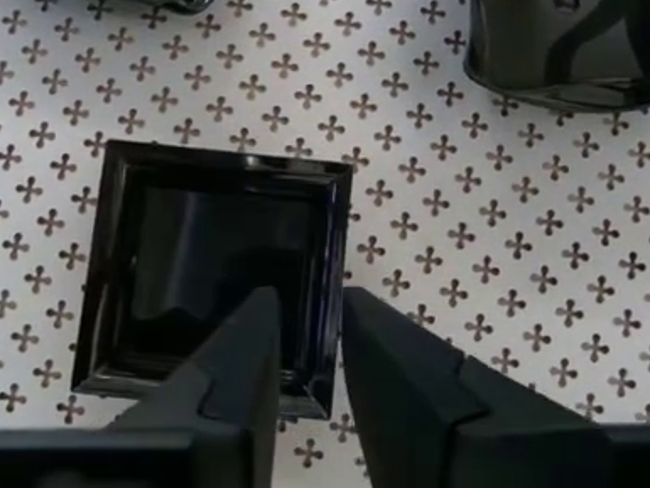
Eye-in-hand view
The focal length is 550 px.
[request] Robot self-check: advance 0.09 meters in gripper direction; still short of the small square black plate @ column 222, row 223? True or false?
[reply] False.
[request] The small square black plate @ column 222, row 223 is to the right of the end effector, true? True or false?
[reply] False.
